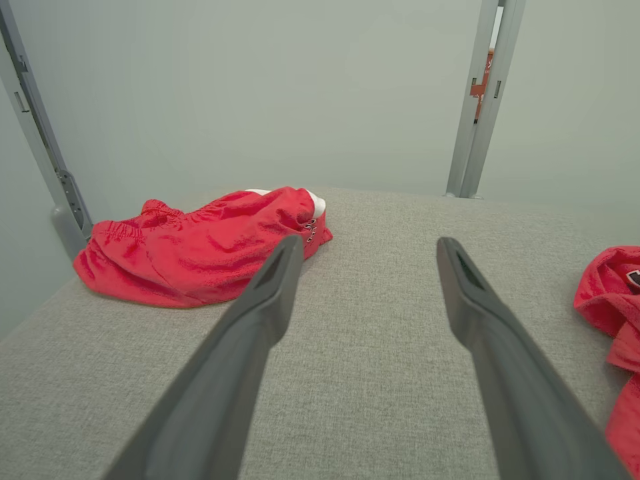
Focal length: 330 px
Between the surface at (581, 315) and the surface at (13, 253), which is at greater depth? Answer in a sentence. That's the surface at (13, 253).
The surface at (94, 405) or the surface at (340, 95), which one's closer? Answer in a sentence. It's the surface at (94, 405).
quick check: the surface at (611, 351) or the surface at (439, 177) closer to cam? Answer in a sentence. That would be the surface at (611, 351).
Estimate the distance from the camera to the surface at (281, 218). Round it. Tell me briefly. Approximately 28cm.
